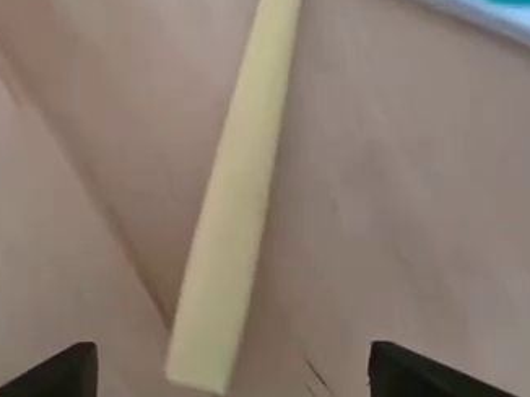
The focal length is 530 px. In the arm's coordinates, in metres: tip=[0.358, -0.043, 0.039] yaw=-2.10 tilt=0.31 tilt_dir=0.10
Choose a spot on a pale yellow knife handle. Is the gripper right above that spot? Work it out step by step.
Pale yellow knife handle: at (231, 192)
Where the gripper would land: (251, 328)
Offset right in the image ≈ -0.006 m
Offset up in the image ≈ 0.040 m
Image right, in the arm's axes = (cos(yaw), sin(yaw)) = (cos(-2.10), sin(-2.10)) = (-0.505, -0.863)
Image up, in the arm's axes = (-sin(yaw), cos(yaw)) = (0.863, -0.505)
Move = offset right × image right + offset up × image up = -0.006 × (-0.505, -0.863) + 0.040 × (0.863, -0.505) = (0.038, -0.015) m
Target = tip + move = (0.358, -0.043) + (0.038, -0.015) = (0.396, -0.058) m
Distance to move = √(0.038² + (-0.015)²) = 0.041 m
Lined up (within 0.02 m)? 0.041 ≥ 0.02, so no
